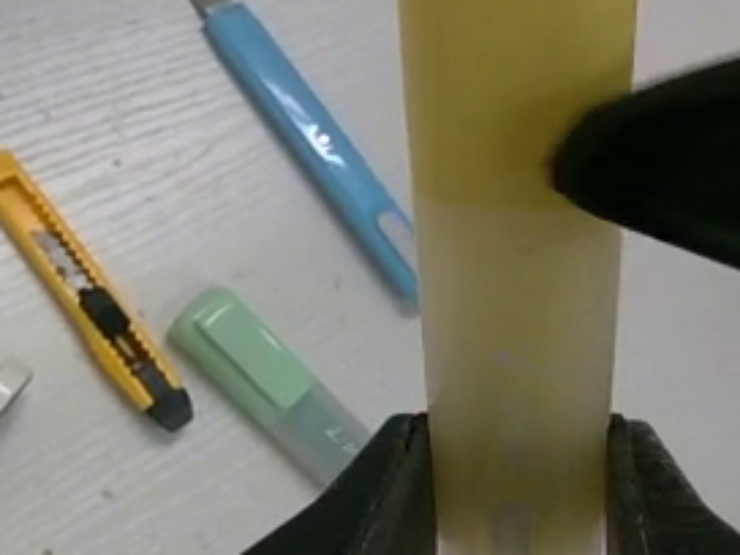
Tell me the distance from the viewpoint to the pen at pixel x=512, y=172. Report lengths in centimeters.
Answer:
10.9
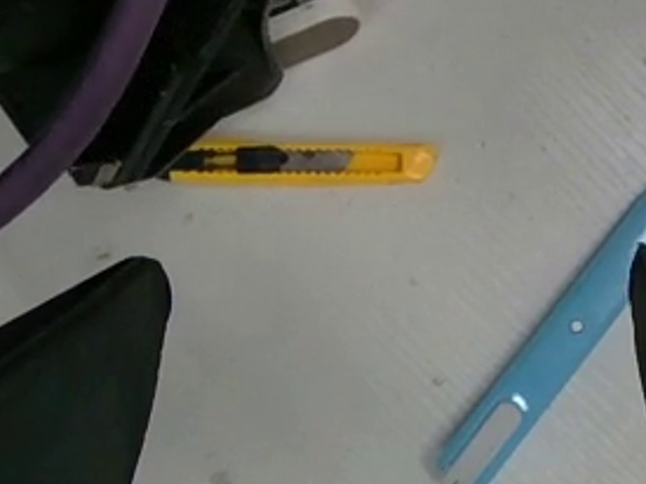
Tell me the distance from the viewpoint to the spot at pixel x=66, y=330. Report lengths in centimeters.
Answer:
11.5
